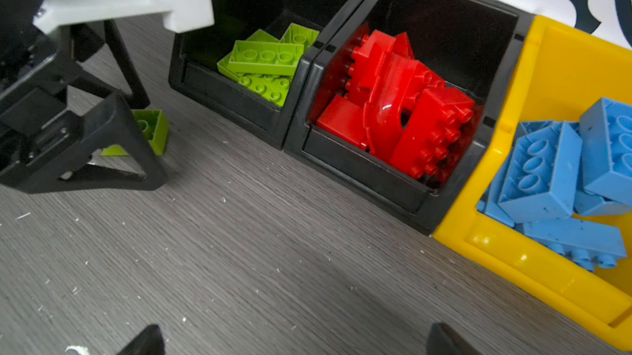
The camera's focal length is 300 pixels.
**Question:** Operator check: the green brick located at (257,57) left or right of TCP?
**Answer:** Left.

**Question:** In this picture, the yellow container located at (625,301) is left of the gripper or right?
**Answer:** Right.

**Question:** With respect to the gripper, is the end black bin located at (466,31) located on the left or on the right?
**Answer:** Right.

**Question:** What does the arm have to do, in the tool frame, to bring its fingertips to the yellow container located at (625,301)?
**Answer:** 0.175 m right, then 0.046 m down, then 0.054 m forward.

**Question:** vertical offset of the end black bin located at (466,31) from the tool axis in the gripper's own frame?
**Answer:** 0.072 m up.

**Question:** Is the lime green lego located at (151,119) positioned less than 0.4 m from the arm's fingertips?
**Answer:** Yes.

